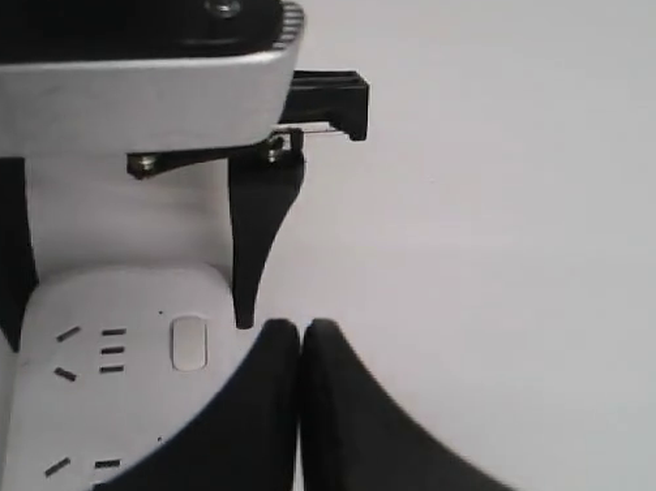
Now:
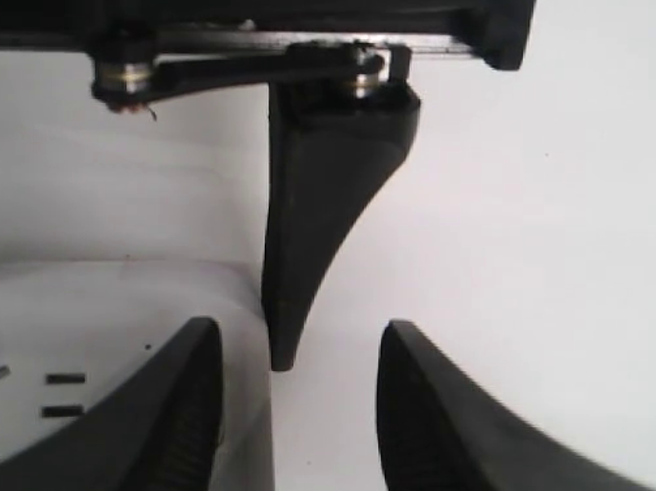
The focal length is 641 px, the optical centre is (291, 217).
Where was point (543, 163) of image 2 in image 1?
[432, 188]
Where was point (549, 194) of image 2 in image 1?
[436, 209]
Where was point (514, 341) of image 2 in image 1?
[407, 310]
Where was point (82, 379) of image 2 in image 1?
[124, 332]
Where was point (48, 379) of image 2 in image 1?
[103, 333]
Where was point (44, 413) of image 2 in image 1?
[102, 351]
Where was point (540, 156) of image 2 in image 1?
[431, 183]
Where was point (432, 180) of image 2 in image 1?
[353, 204]
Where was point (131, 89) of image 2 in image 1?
[146, 168]
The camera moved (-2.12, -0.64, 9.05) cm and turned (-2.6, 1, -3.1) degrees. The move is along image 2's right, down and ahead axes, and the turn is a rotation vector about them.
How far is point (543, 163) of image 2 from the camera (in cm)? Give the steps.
Match in image 1: (432, 188)
Lens distortion: small
Without the rotation = (432, 188) rotated by (2.6, -1, 3.1) degrees = (423, 166)
Shift in x = 423 − 543 = -120 px
Pixels from centre = 423 − 291 = 132 px
Depth = (focal length × move right − pixels from centre × move ahead) / shift = (641 × (-2.12) − 132 × 9.05) / (-120) = (-1358.92 − 1194.6) / (-120) = -2553.52 / (-120) = 21.3 cm
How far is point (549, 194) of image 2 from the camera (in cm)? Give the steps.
Match in image 1: (436, 209)
Lens distortion: small
Without the rotation = (436, 209) rotated by (2.6, -1, 3.1) degrees = (425, 188)
Shift in x = 425 − 549 = -124 px
Pixels from centre = 425 − 291 = 134 px
Depth = (focal length × move right − pixels from centre × move ahead) / shift = (641 × (-2.12) − 134 × 9.05) / (-124) = (-1358.92 − 1212.7) / (-124) = -2571.62 / (-124) = 20.7 cm
